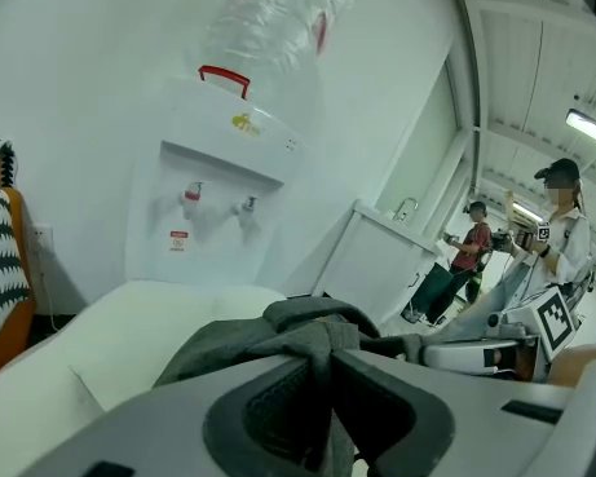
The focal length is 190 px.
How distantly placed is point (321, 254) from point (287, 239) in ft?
1.015

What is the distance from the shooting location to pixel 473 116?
6.005 feet

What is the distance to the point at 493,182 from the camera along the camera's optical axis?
9.499 ft

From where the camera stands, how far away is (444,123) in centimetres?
176.1

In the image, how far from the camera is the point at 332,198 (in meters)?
1.021

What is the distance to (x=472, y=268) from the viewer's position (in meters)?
1.673

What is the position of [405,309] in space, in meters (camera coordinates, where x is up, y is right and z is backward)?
(-0.779, 1.170, -1.850)

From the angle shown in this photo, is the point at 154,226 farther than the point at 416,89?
No

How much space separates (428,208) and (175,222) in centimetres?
296.2

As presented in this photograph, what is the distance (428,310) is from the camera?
74.52 inches

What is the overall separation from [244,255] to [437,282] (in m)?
2.114

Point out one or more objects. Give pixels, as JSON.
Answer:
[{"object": "backpack", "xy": [301, 325]}]

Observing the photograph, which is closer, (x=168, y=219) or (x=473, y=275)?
(x=168, y=219)

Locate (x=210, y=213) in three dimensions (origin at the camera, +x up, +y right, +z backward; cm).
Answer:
(5.0, -17.4, -37.6)

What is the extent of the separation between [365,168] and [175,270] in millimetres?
1051

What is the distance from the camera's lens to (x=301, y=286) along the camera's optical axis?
122.5cm

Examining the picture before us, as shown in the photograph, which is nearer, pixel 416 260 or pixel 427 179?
pixel 416 260

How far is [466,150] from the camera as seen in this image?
2555mm
